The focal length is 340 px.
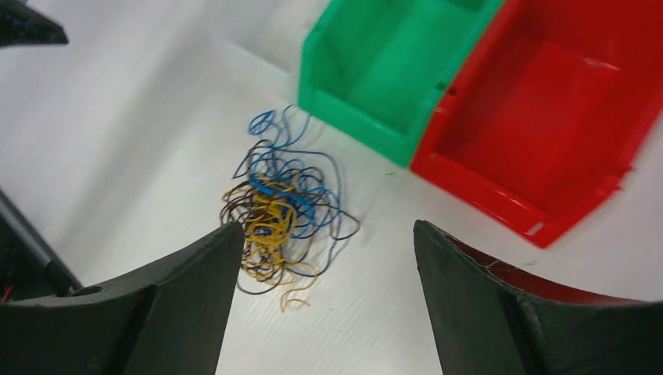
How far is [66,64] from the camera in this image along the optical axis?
45.6cm

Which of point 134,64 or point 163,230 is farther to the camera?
point 134,64

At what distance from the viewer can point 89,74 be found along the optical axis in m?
0.441

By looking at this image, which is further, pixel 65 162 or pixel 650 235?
pixel 65 162

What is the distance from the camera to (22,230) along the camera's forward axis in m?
0.420

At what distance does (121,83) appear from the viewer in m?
0.425

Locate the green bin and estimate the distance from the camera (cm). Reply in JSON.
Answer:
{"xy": [355, 129], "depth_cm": 30.0}

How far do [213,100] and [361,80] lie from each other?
171 mm

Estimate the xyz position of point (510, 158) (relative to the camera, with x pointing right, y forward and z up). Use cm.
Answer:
(15.7, 29.2, 2.6)

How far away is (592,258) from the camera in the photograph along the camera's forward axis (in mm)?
266

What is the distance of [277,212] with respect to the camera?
308 mm

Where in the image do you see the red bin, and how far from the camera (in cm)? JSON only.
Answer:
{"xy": [485, 195], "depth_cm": 25.6}

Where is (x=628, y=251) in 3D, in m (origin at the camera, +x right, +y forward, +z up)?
(0.232, 0.261, -0.049)

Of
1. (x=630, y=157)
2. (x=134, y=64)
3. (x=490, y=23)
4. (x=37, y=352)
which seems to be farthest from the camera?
(x=134, y=64)

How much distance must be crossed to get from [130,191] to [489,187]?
380 mm

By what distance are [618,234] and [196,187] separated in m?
0.391

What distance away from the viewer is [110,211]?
0.396 meters

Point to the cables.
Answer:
(277,215)

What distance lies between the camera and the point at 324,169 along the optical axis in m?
0.336

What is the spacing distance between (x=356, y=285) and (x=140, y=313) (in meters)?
0.256
